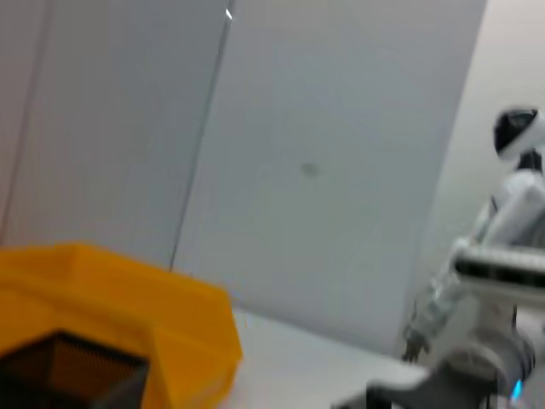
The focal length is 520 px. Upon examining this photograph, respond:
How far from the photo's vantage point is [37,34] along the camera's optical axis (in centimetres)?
49.6

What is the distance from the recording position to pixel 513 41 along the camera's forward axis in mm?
2358

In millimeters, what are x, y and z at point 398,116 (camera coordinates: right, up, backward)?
(206, 143, -818)

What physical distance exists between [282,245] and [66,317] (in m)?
0.484

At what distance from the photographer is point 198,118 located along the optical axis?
85.8 cm

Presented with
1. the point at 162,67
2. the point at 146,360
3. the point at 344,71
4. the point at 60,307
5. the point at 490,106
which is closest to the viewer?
the point at 146,360

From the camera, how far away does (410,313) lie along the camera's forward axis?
88.93 inches

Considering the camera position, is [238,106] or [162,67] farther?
[238,106]

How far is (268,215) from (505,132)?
137.8 cm

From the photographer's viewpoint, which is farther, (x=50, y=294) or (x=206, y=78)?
(x=206, y=78)

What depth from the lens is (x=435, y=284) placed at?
6.447 ft

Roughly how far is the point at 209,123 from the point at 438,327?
1.344 metres

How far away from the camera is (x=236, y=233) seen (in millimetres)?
877

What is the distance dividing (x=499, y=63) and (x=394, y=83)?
6.000 feet

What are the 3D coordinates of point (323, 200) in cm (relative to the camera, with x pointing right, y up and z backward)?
(9.2, 1.1, -84.6)

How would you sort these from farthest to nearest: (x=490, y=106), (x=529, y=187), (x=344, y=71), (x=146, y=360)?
(x=490, y=106), (x=529, y=187), (x=344, y=71), (x=146, y=360)

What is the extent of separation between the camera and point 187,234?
2.935 feet

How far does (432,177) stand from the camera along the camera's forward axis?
2.662 feet

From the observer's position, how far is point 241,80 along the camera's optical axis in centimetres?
86.8

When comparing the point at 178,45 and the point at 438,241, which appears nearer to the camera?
the point at 178,45

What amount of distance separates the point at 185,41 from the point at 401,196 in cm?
40.5

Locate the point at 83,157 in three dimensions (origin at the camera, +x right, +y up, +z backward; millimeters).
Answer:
(-211, 58, -603)

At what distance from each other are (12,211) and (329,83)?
20.33 inches
